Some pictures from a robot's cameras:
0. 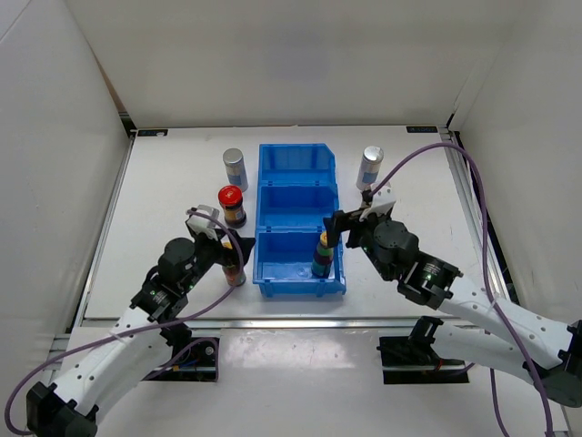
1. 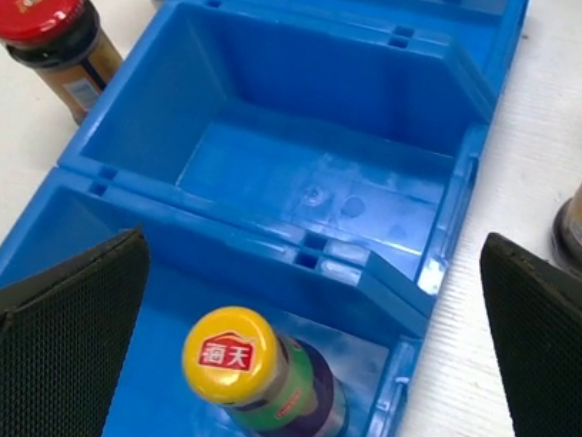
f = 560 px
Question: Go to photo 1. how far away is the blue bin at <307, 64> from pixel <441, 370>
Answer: 8.9 inches

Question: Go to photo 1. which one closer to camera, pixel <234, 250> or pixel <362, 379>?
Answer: Pixel <234, 250>

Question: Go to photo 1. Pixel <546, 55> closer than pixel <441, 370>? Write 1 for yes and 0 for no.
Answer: 0

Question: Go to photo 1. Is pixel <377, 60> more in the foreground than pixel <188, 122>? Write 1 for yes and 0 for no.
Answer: 1

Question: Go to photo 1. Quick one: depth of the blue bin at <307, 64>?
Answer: 15.5 inches

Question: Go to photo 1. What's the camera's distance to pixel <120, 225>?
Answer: 14.4 inches

